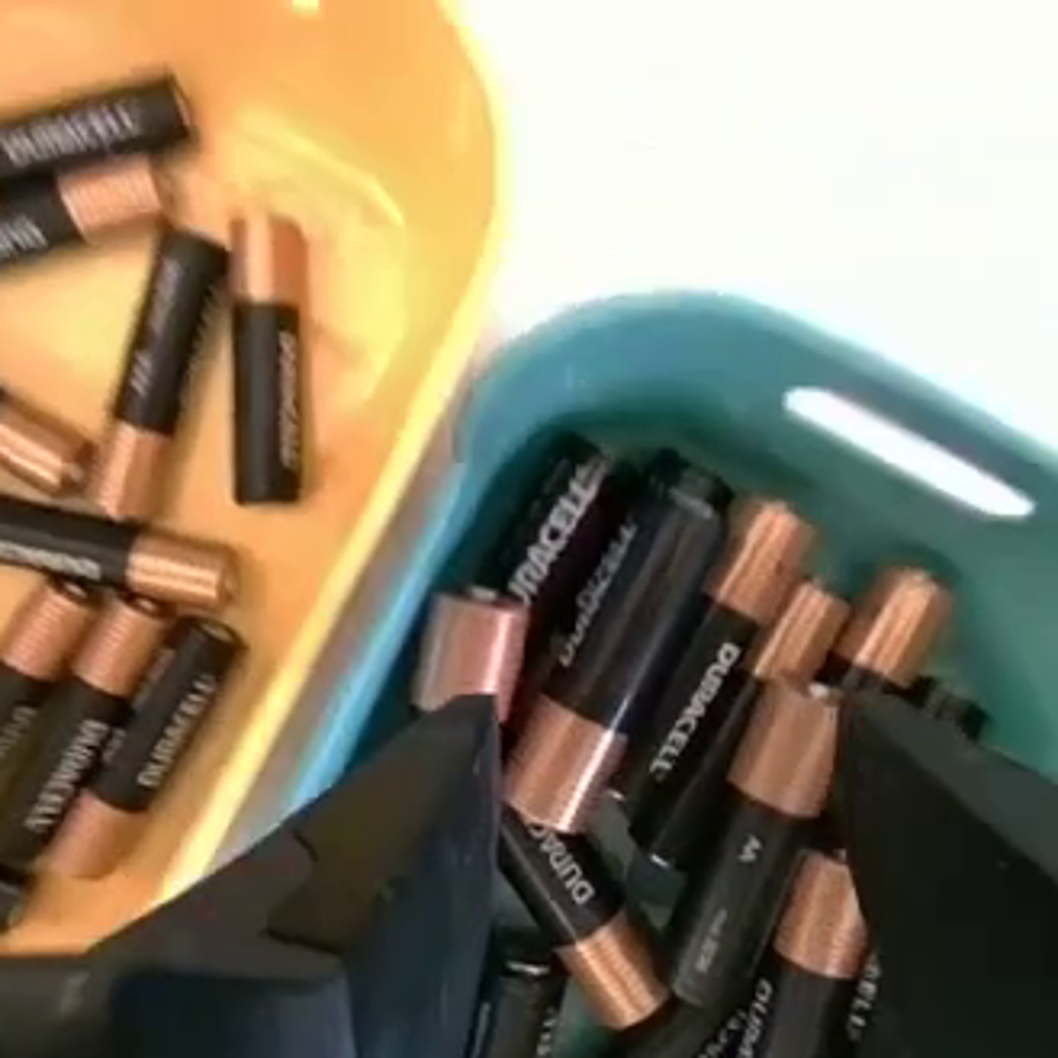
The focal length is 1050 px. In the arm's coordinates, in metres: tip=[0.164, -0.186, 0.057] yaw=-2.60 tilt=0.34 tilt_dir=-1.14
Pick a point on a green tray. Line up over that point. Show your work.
Green tray: pixel (654, 696)
Going straight down, the gripper lands at: (635, 702)
Gap right in the picture ~ 0.004 m
Gap up in the picture ~ 0.000 m
Picture right, in the arm's axes = (cos(yaw), sin(yaw)) = (cos(-2.60), sin(-2.60)) = (-0.857, -0.516)
Picture up, in the arm's axes = (-sin(yaw), cos(yaw)) = (0.516, -0.857)
Move = gap right * picture right + gap up * picture up = 0.004 * (-0.857, -0.516) + 0.000 * (0.516, -0.857) = (-0.003, -0.002) m
New position = tip + move = (0.164, -0.186) + (-0.003, -0.002) = (0.161, -0.188) m
Length of the move = sqrt((-0.003)**2 + (-0.002)**2) = 0.004 m
Lined up before moving (within 0.02 m)? 0.004 < 0.02, so yes
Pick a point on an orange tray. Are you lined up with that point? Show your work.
Orange tray: pixel (30, 580)
Going straight down, the gripper lands at: (635, 702)
Gap right in the picture ~ -0.090 m
Gap up in the picture ~ 0.017 m
Picture right, in the arm's axes = (cos(yaw), sin(yaw)) = (cos(-2.60), sin(-2.60)) = (-0.857, -0.516)
Picture up, in the arm's axes = (-sin(yaw), cos(yaw)) = (0.516, -0.857)
Move = gap right * picture right + gap up * picture up = -0.090 * (-0.857, -0.516) + 0.017 * (0.516, -0.857) = (0.086, 0.032) m
New position = tip + move = (0.164, -0.186) + (0.086, 0.032) = (0.250, -0.154) m
Length of the move = sqrt(0.086**2 + 0.032**2) = 0.092 m
Lined up (within 0.02 m)? 0.092 >= 0.02, so no
